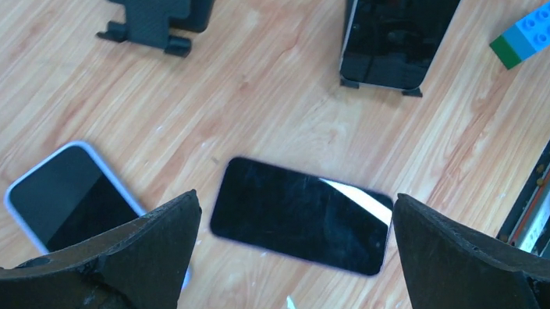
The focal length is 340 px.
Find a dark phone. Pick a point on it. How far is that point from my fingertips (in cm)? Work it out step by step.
Where the fingertips would meet: at (296, 200), depth ≈ 14.9 cm
Dark phone: at (287, 211), depth ≈ 27.9 cm
Ahead = object depth - fingertip depth = 27.9 - 14.9 = 13.0 cm
Right of the fingertips ≈ -0.8 cm
Down from the fingertips ≈ 2.4 cm
Total distance = √(ahead² + right² + down²) = √(13.0² + (-0.8)² + 2.4²) = 13.2 cm
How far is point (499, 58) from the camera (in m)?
0.323
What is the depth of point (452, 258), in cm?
9.5
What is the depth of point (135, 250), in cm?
8.9
